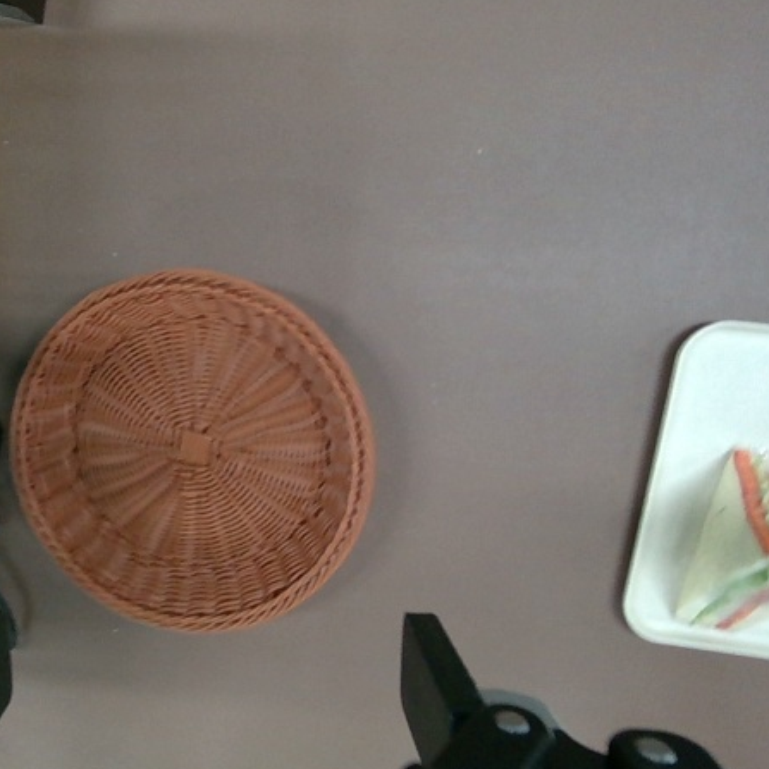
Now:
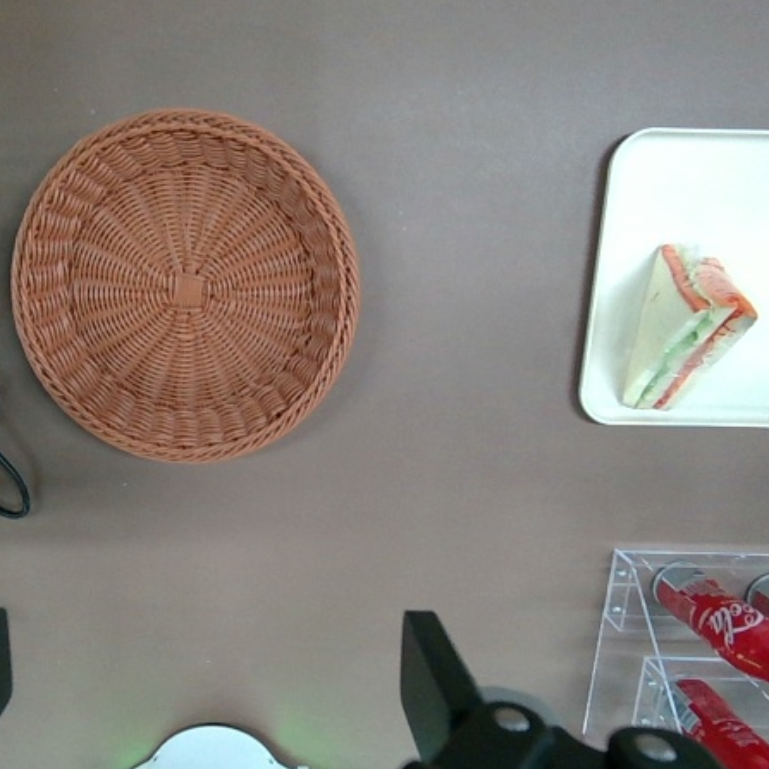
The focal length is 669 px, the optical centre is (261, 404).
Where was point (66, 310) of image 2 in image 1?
[68, 453]
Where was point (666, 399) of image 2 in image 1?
[729, 625]
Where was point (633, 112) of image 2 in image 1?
[709, 301]
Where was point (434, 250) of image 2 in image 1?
[467, 427]
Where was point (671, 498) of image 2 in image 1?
[731, 731]
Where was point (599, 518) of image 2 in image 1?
hidden
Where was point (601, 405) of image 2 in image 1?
[648, 615]
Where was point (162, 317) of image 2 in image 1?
[166, 471]
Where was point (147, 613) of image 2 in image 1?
[126, 764]
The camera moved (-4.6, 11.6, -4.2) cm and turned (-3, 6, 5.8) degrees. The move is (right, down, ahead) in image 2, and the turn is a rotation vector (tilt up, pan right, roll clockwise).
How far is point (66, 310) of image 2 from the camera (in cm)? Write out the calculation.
Match in image 1: (68, 453)
Lens distortion: small
Corrected for the turn = (68, 453) rotated by (3, -6, -5.8) degrees = (-5, 443)
Parallax in y = 443 − 310 = 133 px
Pixels from centre = 443 − 404 = 39 px
Depth = (focal length × move down − pixels from centre × move ahead) ÷ parallax = (669 × 11.6 − 39 × (-4.2)) ÷ 133 = (7760.4 − (-163.8)) ÷ 133 = 7924.2 ÷ 133 = 59.6 cm
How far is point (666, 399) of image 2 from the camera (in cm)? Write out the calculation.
Match in image 1: (729, 625)
Lens distortion: small
Corrected for the turn = (729, 625) rotated by (3, -6, -5.8) degrees = (642, 533)
Parallax in y = 533 − 399 = 134 px
Pixels from centre = 533 − 404 = 129 px
Depth = (focal length × move down − pixels from centre × move ahead) ÷ parallax = (669 × 11.6 − 129 × (-4.2)) ÷ 134 = (7760.4 − (-541.8)) ÷ 134 = 8302.2 ÷ 134 = 62.0 cm
